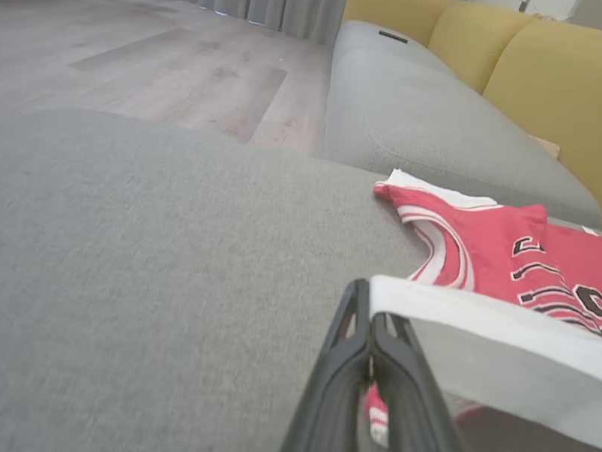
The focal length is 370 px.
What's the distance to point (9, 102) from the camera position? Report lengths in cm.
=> About 121.1 cm
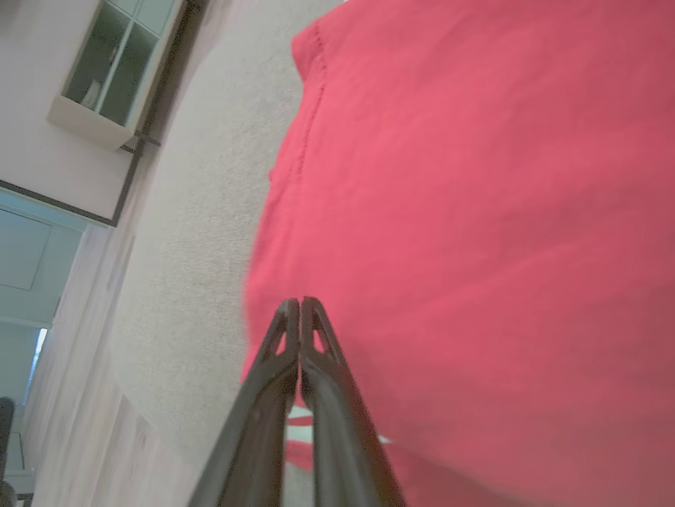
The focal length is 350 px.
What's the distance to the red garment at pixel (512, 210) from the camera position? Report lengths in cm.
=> About 8.4 cm
